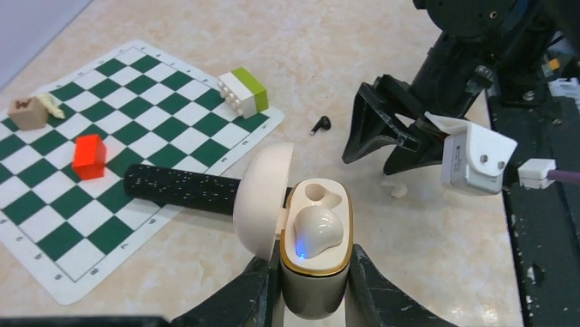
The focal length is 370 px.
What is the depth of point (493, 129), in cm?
48.4
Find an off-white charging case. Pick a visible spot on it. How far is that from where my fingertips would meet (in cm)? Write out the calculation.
Where the fingertips would meet: at (313, 254), depth ≈ 14.9 cm
Off-white charging case: at (313, 279), depth ≈ 10.6 cm
Forward = object depth − fingertip depth = 10.6 − 14.9 = -4.3 cm
Right of the fingertips ≈ 0.0 cm
Down from the fingertips ≈ 0.2 cm
Distance = √(forward² + right² + down²) = √((-4.3)² + 0.0² + 0.2²) = 4.3 cm
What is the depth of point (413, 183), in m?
0.433
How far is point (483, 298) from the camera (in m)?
0.351
